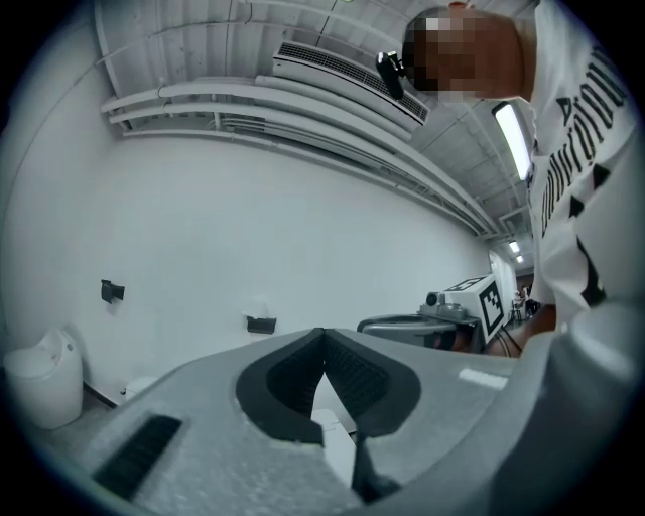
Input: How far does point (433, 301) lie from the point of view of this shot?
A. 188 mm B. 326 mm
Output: A. 188 mm
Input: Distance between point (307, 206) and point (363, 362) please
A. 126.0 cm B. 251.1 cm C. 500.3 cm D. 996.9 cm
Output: A. 126.0 cm
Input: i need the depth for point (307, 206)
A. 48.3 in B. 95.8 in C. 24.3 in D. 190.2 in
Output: A. 48.3 in
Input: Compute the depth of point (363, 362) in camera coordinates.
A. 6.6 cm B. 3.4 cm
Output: A. 6.6 cm
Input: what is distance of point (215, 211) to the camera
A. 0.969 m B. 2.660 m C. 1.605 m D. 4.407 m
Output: A. 0.969 m
